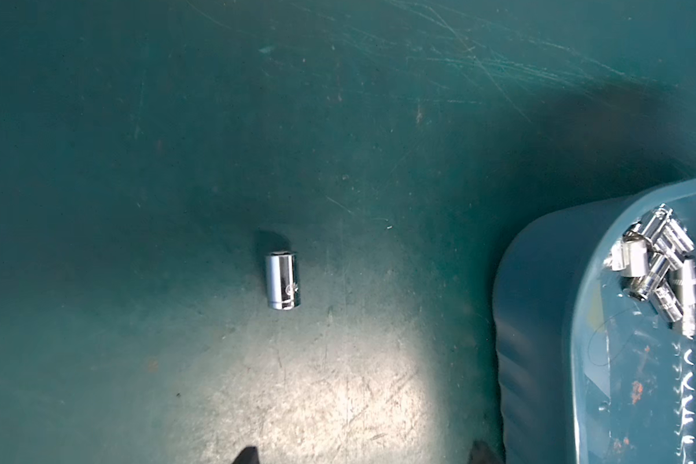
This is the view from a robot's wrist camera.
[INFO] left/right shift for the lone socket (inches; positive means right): -1.3
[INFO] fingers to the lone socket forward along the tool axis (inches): 2.5
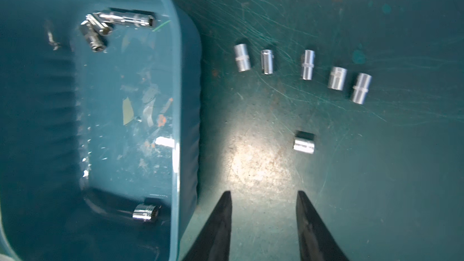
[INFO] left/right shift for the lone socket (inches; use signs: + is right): -4.9
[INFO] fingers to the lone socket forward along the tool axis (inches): 2.8
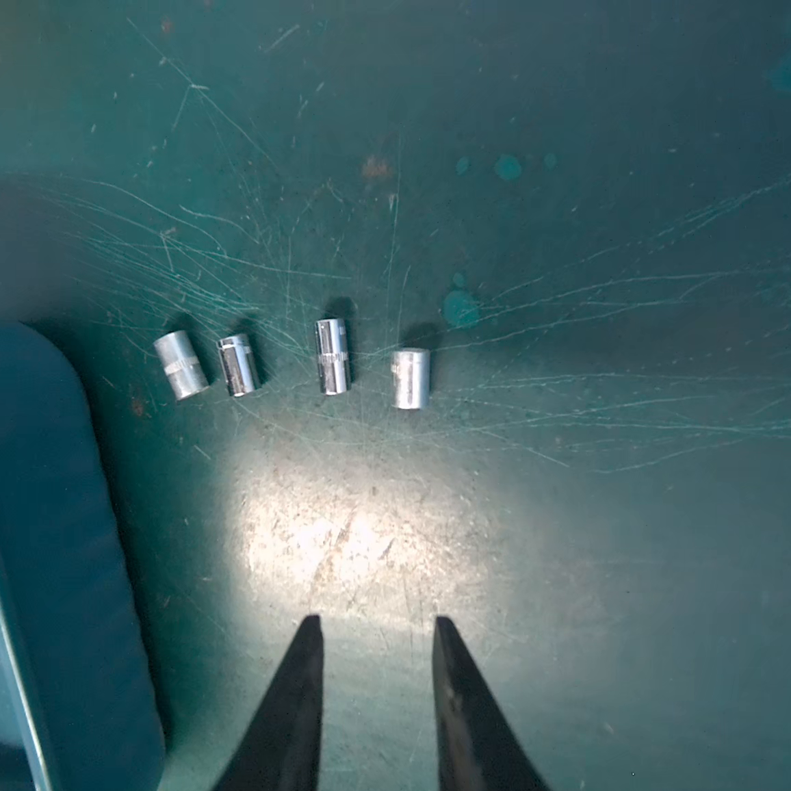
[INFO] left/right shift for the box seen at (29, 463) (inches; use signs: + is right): -4.6
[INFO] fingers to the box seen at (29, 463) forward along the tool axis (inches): 2.7
